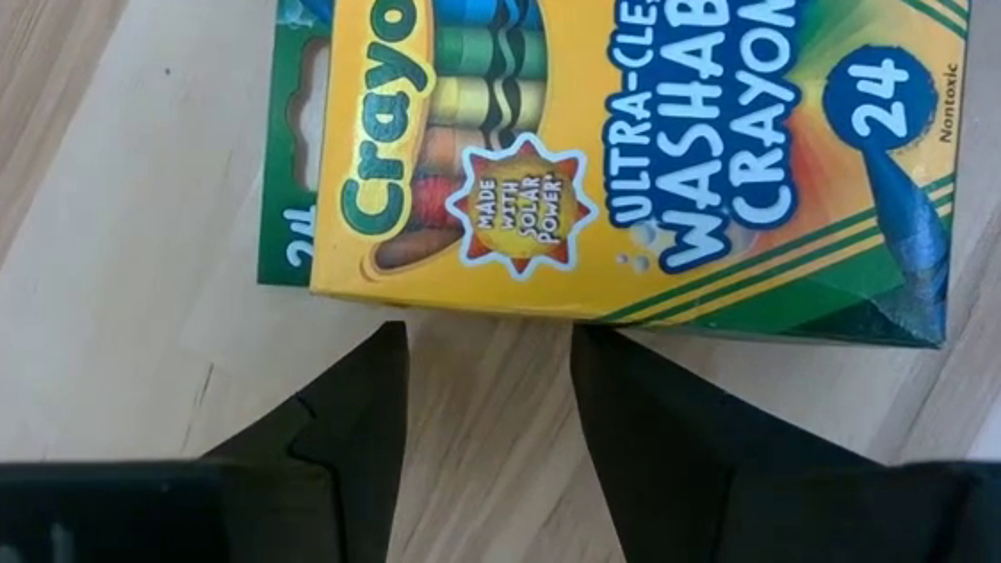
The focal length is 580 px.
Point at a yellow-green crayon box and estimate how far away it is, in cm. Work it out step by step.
Pixel: (642, 123)
Opposite edges: (329, 88), (956, 134)
Apparent size = √((956 - 329)² + (134 - 88)²) = 629 px
Real size ≈ 9.1 cm
Depth = focal length · real size / apparent size = 580 · 9.1 / 629 = 8.4 cm
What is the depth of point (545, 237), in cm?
8.3
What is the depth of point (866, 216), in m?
0.082
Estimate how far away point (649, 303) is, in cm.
8.3
